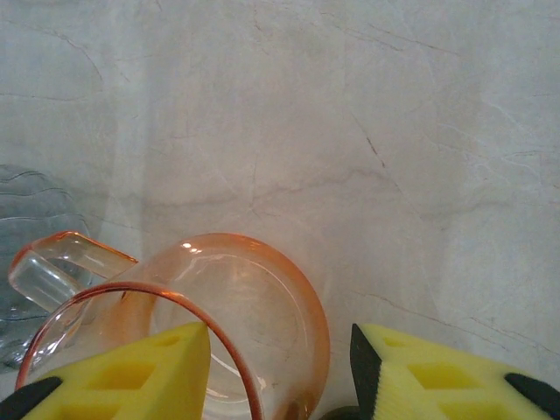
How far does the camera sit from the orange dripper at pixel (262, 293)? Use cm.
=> I'd say 17.6 centimeters.
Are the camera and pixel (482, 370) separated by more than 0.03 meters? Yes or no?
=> Yes.
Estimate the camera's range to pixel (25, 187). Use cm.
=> Maybe 20.5 centimeters.
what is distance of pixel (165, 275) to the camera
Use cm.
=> It's roughly 18.4 centimeters from the lens.
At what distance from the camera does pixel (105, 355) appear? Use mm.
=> 71 millimeters.
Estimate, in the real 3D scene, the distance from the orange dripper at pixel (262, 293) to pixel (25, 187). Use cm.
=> Approximately 15.7 centimeters.
